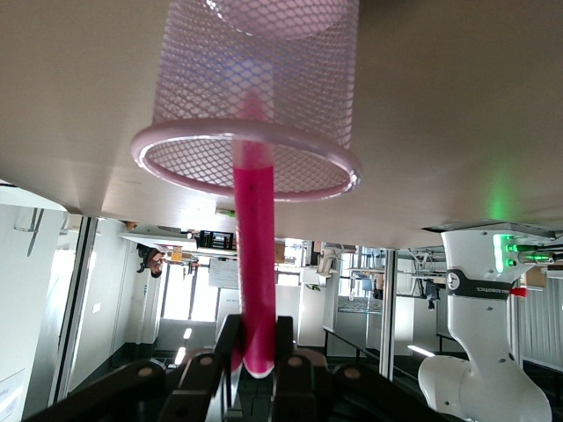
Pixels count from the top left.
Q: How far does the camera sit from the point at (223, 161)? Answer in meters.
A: 0.16 meters from the camera.
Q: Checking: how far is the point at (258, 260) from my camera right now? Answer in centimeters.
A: I'd say 13 centimeters.
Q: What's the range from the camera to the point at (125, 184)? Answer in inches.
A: Looks like 25 inches.
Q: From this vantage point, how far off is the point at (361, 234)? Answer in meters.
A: 1.02 meters or so.
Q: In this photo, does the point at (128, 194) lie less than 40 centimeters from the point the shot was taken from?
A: no
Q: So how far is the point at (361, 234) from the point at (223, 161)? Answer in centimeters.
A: About 90 centimeters, straight-line.
